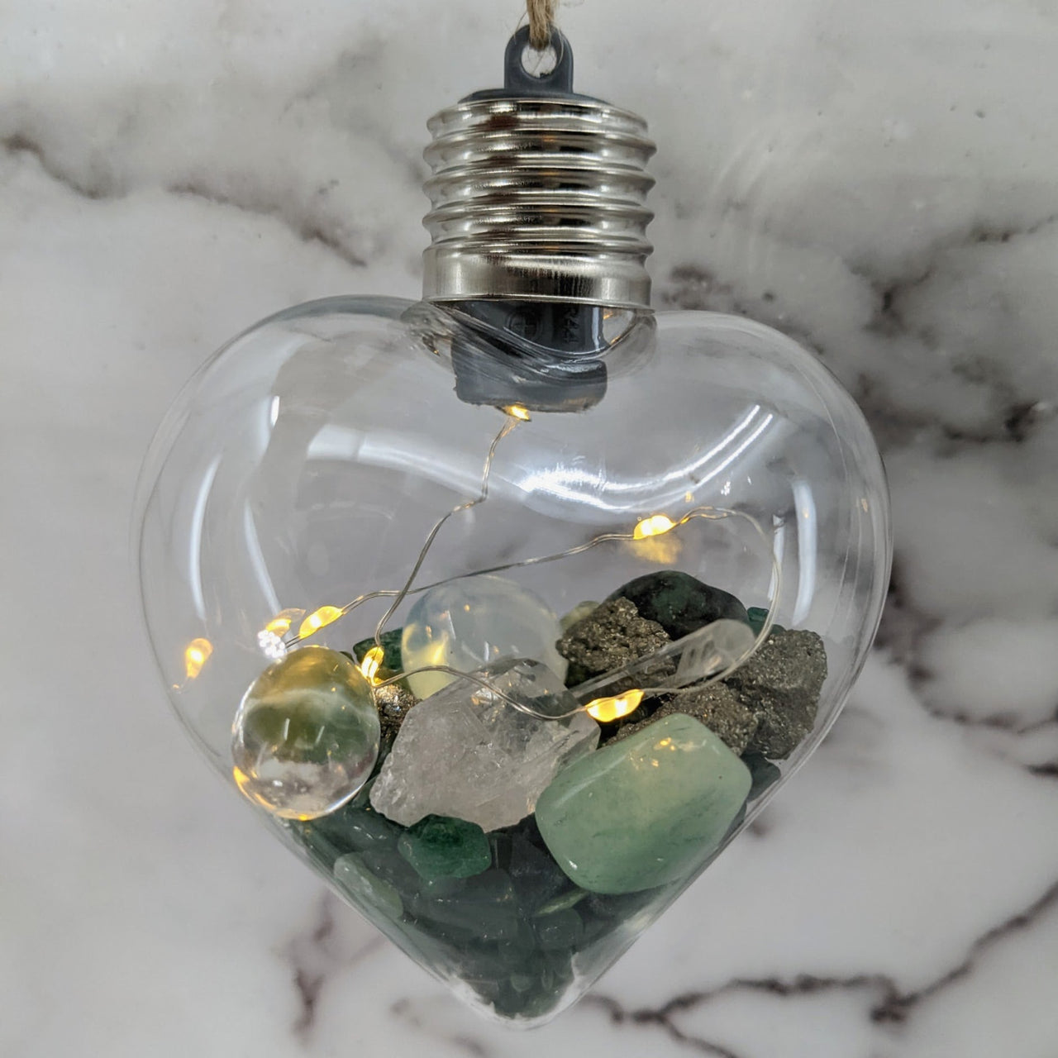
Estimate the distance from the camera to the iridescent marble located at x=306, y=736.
about 178 mm

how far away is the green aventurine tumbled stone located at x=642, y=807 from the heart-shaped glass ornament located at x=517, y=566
about 32 mm

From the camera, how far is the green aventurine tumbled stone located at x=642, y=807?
about 184 mm

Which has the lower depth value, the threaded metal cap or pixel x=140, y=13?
the threaded metal cap

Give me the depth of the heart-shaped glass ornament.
about 192 mm

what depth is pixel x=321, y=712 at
about 179 mm

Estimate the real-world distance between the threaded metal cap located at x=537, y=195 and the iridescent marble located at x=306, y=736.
about 67 mm

